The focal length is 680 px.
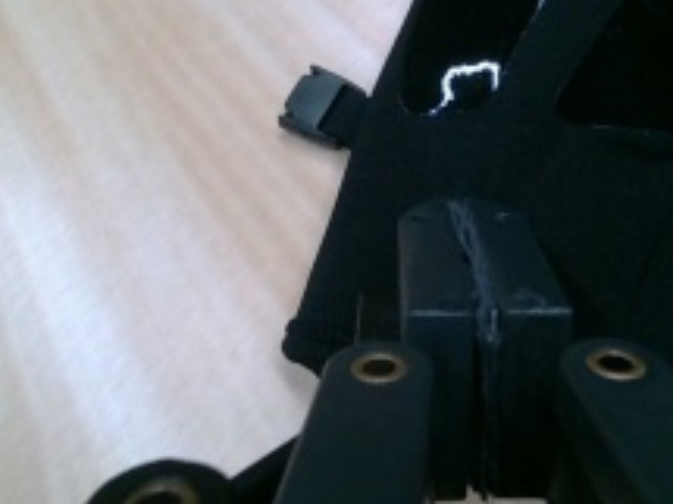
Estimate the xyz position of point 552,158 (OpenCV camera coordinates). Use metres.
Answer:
(0.035, -0.015, 0.107)

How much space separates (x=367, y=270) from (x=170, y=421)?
0.142 feet

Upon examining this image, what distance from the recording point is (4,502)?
0.115 m

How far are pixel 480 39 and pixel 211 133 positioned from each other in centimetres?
5.4

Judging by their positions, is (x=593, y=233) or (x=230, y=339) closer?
(x=593, y=233)

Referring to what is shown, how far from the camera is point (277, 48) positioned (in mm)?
138

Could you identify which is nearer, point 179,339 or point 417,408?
point 417,408

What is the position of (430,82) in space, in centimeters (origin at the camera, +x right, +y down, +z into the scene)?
(1.6, -2.9, 11.5)

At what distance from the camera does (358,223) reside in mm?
104

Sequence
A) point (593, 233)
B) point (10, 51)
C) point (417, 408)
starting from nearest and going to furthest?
point (417, 408) < point (593, 233) < point (10, 51)

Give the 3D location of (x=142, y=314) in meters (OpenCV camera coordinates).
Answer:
(-0.033, 0.011, 0.123)

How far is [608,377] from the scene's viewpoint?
6.4 centimetres

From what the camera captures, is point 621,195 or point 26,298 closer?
point 621,195

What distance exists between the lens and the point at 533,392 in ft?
0.233

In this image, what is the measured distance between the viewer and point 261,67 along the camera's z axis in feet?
0.449

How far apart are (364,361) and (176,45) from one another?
0.319 feet

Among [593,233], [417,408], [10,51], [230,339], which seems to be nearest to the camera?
[417,408]

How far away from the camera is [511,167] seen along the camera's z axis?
10.7 centimetres

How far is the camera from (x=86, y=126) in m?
0.137

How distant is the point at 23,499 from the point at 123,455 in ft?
0.054

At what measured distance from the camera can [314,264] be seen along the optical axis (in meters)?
0.109

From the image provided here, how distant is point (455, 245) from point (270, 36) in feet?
0.245
